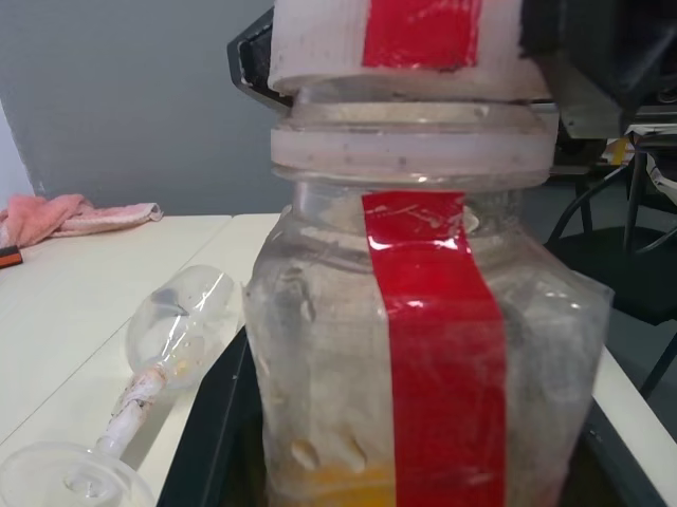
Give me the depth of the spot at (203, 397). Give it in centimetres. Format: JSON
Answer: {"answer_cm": 6.5}
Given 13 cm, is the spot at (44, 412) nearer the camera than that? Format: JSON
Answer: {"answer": false}
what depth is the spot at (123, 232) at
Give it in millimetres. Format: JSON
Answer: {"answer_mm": 645}
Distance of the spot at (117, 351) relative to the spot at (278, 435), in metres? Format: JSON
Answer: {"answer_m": 0.339}
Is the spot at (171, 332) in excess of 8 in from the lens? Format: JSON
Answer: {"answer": true}
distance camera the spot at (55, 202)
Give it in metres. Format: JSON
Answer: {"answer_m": 0.688}
